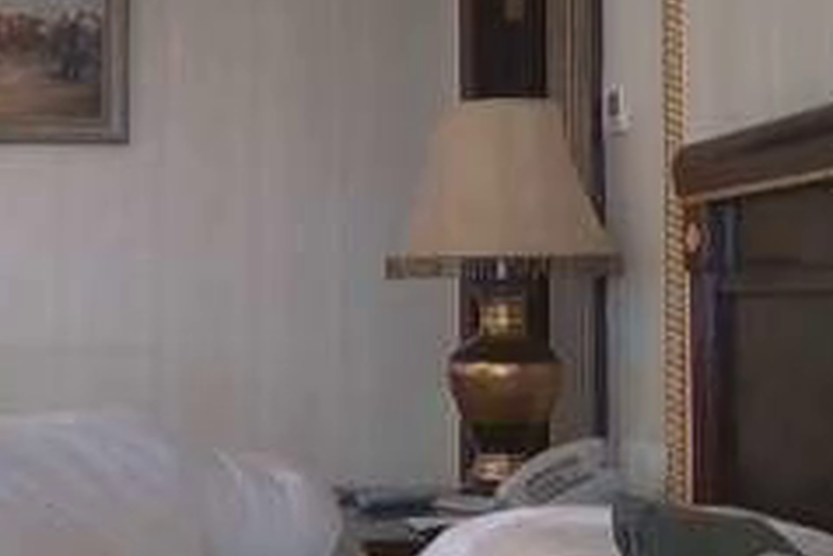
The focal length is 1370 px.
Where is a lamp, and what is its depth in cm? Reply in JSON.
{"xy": [502, 211], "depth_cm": 229.8}
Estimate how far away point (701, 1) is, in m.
2.073
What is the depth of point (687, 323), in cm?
208.3
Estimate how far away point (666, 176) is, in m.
2.142
